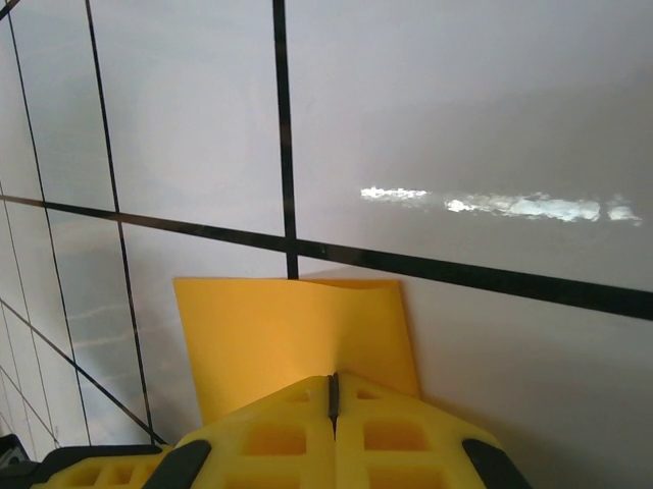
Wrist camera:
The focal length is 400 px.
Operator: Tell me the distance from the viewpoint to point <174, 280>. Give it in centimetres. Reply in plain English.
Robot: The camera sees point <174, 280> at a depth of 14.0 cm.
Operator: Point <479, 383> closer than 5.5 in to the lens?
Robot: yes
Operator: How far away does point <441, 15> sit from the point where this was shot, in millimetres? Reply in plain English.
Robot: Point <441, 15> appears at a camera distance of 64 mm.
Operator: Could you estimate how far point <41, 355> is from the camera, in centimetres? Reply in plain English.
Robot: The z-distance from the camera to point <41, 355> is 30.8 cm.
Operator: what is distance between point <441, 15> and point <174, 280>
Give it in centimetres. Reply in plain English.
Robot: The estimated distance from point <174, 280> to point <441, 15> is 11.5 cm.
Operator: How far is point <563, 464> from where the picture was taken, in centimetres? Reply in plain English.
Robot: From where the picture was taken, point <563, 464> is about 6.5 cm away.
